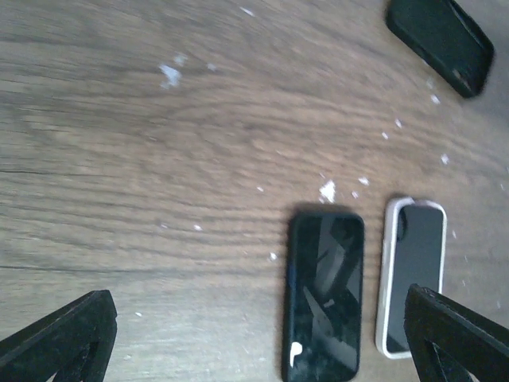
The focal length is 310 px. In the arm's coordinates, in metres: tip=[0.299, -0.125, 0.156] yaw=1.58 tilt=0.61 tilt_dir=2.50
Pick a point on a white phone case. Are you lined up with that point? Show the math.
White phone case: at (394, 206)
Going straight down, the gripper lands at: (182, 248)
Gap right in the image ~ 0.201 m
Gap up in the image ~ 0.029 m
Image right, in the arm's axes = (cos(yaw), sin(yaw)) = (cos(1.58), sin(1.58)) = (-0.009, 1.000)
Image up, in the arm's axes = (-sin(yaw), cos(yaw)) = (-1.000, -0.009)
Move = gap right * image right + gap up * image up = 0.201 * (-0.009, 1.000) + 0.029 * (-1.000, -0.009) = (-0.031, 0.201) m
Goal = tip + move = (0.299, -0.125) + (-0.031, 0.201) = (0.268, 0.076) m
Distance to move = sqrt((-0.031)**2 + 0.201**2) = 0.203 m
Lined up (within 0.02 m)? 0.203 >= 0.02, so no
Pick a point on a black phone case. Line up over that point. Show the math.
Black phone case: at (435, 28)
Going straight down, the gripper lands at: (182, 248)
Gap right in the image ~ 0.268 m
Gap up in the image ~ 0.221 m
Image right, in the arm's axes = (cos(yaw), sin(yaw)) = (cos(1.58), sin(1.58)) = (-0.009, 1.000)
Image up, in the arm's axes = (-sin(yaw), cos(yaw)) = (-1.000, -0.009)
Move = gap right * image right + gap up * image up = 0.268 * (-0.009, 1.000) + 0.221 * (-1.000, -0.009) = (-0.223, 0.266) m
Goal = tip + move = (0.299, -0.125) + (-0.223, 0.266) = (0.076, 0.141) m
Distance to move = sqrt((-0.223)**2 + 0.266**2) = 0.347 m
Lined up to begin with (within 0.02 m)? 0.347 >= 0.02, so no
